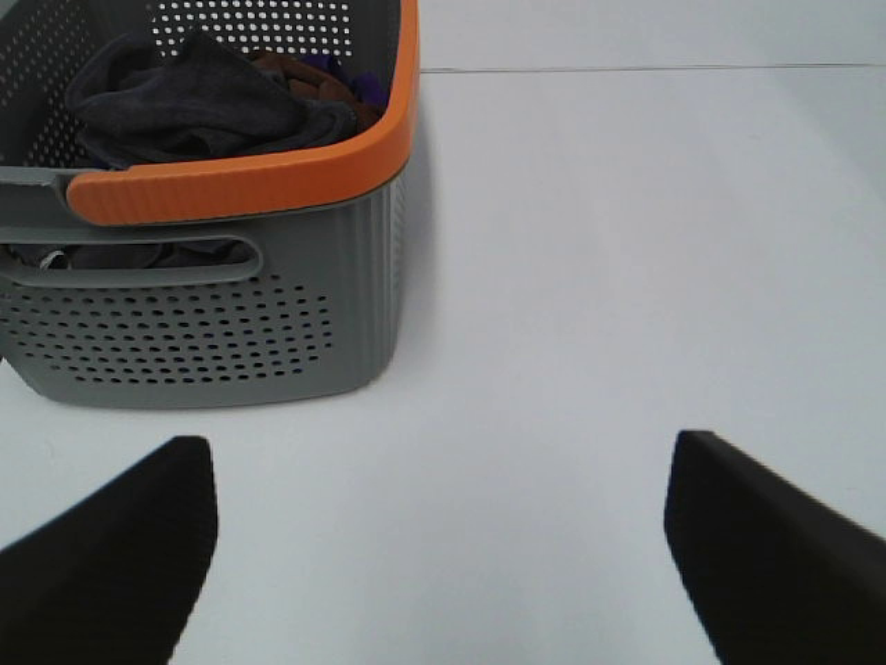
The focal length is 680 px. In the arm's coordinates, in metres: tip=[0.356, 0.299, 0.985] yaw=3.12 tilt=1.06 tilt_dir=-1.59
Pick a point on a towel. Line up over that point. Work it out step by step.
Towel: pixel (180, 104)
Where the gripper would land: below the image
Gap right in the image ≈ -0.165 m
Gap up in the image ≈ 0.333 m
Image right, in the arm's axes = (cos(yaw), sin(yaw)) = (cos(3.12), sin(3.12)) = (-1.000, 0.022)
Image up, in the arm's axes = (-sin(yaw), cos(yaw)) = (-0.022, -1.000)
Move = gap right × image right + gap up × image up = -0.165 × (-1.000, 0.022) + 0.333 × (-0.022, -1.000) = (0.158, -0.337) m
Goal = tip + move = (0.356, 0.299) + (0.158, -0.337) = (0.514, -0.038) m
Length of the move = √(0.158² + (-0.337)²) = 0.372 m
Already lined up (within 0.02 m)? 0.372 ≥ 0.02, so no
